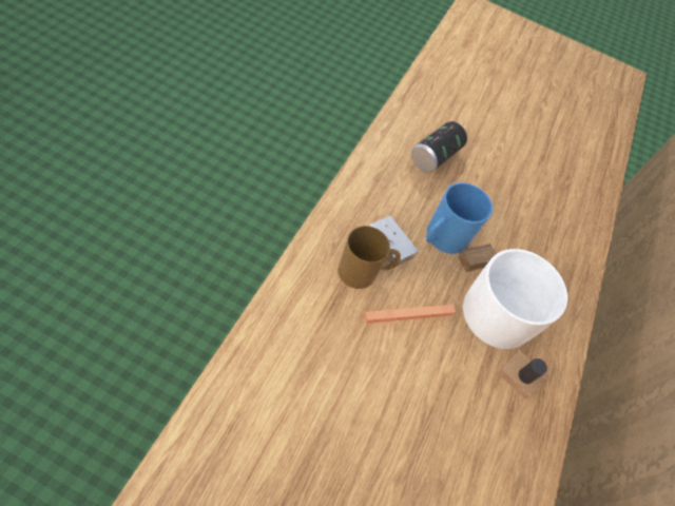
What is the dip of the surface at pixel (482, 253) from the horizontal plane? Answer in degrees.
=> 0
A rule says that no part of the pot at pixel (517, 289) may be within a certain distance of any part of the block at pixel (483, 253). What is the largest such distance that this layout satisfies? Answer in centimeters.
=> 2.8
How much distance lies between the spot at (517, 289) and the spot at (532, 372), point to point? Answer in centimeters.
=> 18.9
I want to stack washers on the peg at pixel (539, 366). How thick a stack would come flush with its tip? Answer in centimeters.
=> 4.7
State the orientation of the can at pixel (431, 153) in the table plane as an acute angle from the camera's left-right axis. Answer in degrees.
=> 47
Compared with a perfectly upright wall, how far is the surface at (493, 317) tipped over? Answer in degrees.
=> 1
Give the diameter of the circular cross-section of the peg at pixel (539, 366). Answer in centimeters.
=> 2.8
